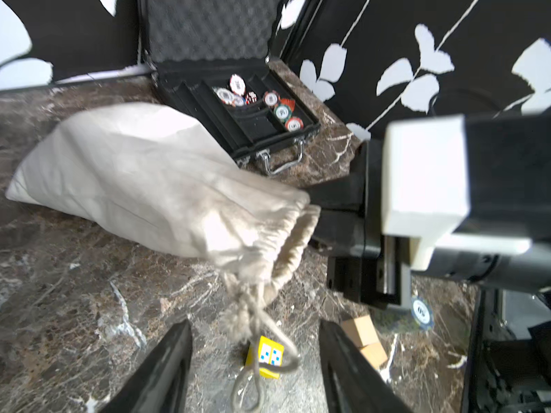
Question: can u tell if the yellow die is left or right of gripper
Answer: Right.

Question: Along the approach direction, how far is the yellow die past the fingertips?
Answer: 9.6 centimetres.

